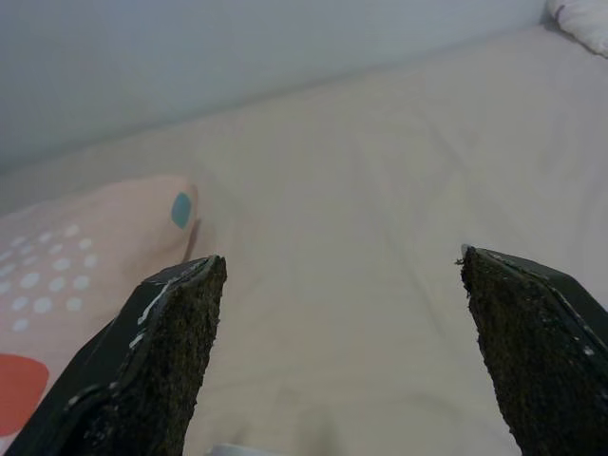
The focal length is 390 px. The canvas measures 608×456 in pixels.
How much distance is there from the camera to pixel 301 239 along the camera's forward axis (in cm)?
51.0

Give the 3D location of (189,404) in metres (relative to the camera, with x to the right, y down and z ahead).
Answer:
(-0.025, 0.037, 0.083)

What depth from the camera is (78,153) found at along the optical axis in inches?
34.20

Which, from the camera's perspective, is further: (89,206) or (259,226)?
(259,226)

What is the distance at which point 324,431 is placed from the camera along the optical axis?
1.153 ft

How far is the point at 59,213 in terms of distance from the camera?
0.422 meters

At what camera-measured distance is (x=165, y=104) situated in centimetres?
85.0

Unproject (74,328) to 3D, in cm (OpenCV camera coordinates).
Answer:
(-20.3, 8.5, 33.8)

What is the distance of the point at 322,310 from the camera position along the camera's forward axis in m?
0.435

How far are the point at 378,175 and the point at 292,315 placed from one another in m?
0.254

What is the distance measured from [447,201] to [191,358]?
1.563 ft

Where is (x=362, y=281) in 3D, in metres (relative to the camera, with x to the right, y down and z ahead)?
(0.065, 0.059, 0.448)

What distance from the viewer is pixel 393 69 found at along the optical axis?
0.843m

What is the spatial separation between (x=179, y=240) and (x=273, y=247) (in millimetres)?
119

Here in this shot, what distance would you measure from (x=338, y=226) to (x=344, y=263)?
0.062m

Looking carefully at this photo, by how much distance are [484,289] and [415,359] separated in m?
0.308

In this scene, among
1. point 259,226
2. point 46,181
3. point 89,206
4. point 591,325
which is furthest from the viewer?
point 46,181

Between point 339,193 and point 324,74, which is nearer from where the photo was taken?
point 339,193

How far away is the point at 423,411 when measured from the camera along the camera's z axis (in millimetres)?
345

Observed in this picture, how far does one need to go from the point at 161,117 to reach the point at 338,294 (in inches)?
25.40

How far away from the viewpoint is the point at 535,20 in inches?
32.90

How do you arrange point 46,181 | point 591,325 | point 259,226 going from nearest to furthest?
1. point 591,325
2. point 259,226
3. point 46,181

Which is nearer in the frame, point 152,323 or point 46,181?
point 152,323
